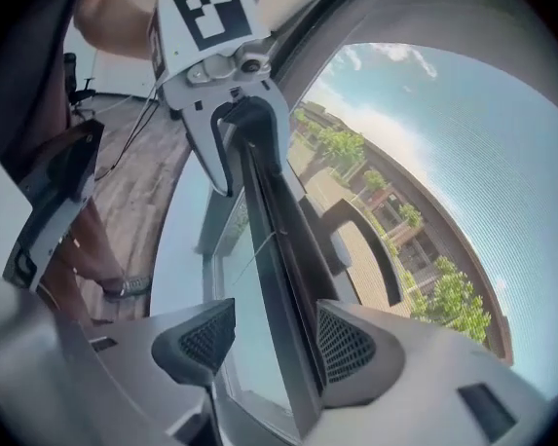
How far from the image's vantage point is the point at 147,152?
4.180ft

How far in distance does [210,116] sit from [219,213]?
0.664 metres

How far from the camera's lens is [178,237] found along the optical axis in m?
0.882

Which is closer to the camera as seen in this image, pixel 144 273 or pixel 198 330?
pixel 198 330

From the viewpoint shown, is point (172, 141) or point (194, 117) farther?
point (172, 141)

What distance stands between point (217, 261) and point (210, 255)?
8.8cm

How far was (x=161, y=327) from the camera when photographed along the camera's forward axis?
0.051 meters

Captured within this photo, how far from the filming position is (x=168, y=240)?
0.836 metres

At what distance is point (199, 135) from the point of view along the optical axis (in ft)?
0.348

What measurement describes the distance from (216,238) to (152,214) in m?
0.642

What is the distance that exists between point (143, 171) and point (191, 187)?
1.897 feet

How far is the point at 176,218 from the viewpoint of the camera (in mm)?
962

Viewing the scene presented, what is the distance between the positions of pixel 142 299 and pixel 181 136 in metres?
2.254

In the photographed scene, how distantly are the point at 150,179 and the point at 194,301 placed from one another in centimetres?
121.8

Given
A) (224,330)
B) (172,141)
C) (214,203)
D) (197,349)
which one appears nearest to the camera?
(197,349)

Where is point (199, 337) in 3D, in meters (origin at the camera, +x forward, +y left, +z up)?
(0.065, 0.046, -0.067)

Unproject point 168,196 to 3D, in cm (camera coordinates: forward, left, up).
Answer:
(111.2, 97.6, 24.8)

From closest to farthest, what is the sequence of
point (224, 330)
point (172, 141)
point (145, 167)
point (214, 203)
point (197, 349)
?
point (197, 349)
point (224, 330)
point (214, 203)
point (145, 167)
point (172, 141)

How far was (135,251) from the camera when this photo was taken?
711 mm

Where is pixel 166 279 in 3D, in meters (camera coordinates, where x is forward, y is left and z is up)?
(0.683, 0.652, -0.327)

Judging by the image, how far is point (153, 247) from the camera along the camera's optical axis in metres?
0.796

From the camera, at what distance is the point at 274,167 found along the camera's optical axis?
6.84 inches

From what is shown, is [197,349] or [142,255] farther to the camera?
[142,255]
